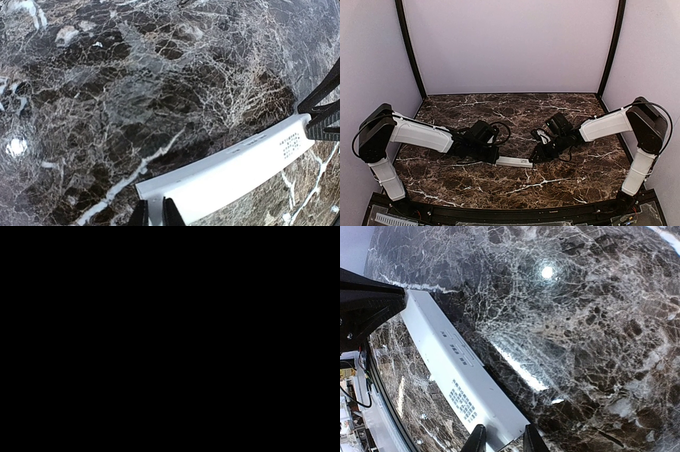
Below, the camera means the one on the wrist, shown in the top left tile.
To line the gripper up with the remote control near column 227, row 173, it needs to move 0.04 m right.
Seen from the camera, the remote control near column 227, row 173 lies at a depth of 0.10 m.
